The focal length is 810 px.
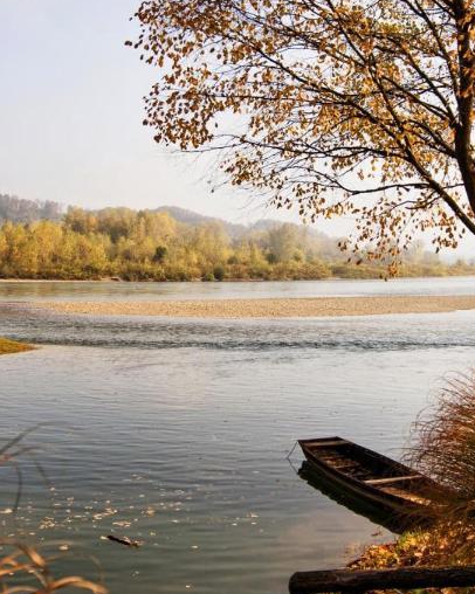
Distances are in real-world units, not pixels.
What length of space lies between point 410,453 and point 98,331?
46618mm

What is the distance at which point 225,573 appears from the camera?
11.1m

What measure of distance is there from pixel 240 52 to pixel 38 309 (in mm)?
62999

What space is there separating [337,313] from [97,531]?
61374 millimetres

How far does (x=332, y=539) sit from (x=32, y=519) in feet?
16.6

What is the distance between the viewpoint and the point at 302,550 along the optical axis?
12247 mm

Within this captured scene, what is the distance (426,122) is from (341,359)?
24.4 meters

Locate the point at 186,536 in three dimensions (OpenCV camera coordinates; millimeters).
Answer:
(-815, 3840, 12796)

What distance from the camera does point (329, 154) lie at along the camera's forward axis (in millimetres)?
14569

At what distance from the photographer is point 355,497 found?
14.9 meters

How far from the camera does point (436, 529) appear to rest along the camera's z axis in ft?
22.1

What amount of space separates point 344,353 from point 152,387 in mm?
14566

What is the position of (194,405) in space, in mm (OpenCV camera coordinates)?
(-1353, 3449, 25524)

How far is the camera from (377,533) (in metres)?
13.0

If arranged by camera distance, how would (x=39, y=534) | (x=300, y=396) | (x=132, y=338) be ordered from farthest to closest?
(x=132, y=338) > (x=300, y=396) > (x=39, y=534)

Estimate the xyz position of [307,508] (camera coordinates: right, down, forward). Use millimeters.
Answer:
(1286, 3905, 14729)

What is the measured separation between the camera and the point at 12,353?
39794 mm

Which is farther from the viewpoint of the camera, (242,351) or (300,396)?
(242,351)

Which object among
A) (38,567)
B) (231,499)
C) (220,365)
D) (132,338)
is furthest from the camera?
(132,338)

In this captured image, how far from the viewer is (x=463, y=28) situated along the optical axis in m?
12.6

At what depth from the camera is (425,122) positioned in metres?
14.6

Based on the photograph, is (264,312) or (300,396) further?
(264,312)

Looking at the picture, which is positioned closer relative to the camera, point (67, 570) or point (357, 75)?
point (67, 570)
